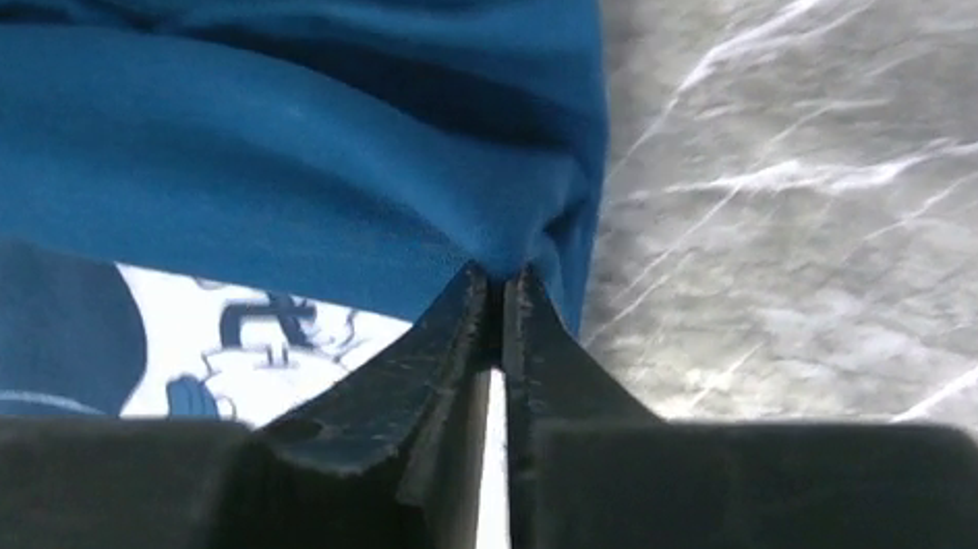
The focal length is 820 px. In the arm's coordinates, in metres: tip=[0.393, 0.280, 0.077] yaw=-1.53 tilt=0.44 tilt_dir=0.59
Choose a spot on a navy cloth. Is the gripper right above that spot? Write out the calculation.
Navy cloth: at (338, 119)
Where the gripper would land: (513, 251)
Offset right in the picture ≈ -0.042 m
Offset up in the picture ≈ 0.017 m
Picture right, in the arm's axes = (cos(yaw), sin(yaw)) = (cos(-1.53), sin(-1.53)) = (0.041, -0.999)
Picture up, in the arm's axes = (-sin(yaw), cos(yaw)) = (0.999, 0.041)
Move = offset right · picture right + offset up · picture up = -0.042 · (0.041, -0.999) + 0.017 · (0.999, 0.041) = (0.015, 0.043) m
New position = tip + move = (0.393, 0.280) + (0.015, 0.043) = (0.408, 0.323) m
Length of the move = √(0.015² + 0.043²) = 0.046 m
Lined up (within 0.02 m)? 0.046 ≥ 0.02, so no
